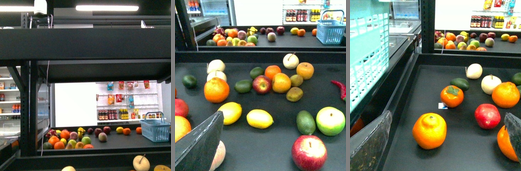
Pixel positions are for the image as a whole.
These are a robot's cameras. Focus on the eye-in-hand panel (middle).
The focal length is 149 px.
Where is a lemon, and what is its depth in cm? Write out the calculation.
Position in the image: (259, 118)
Opposite edges: (246, 119), (272, 119)
Size in pixels = 272 - 246 = 26 px
Actual size: about 8.6 cm
Depth = focal length * actual size / size in pixels = 149 * 8.6 / 26 = 49.3 cm
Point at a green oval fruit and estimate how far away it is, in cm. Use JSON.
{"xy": [305, 122], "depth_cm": 45.2}
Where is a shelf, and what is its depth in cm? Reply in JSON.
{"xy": [322, 90], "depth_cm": 68.6}
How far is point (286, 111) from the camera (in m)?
0.56
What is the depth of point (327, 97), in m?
0.64
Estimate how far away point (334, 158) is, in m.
0.38
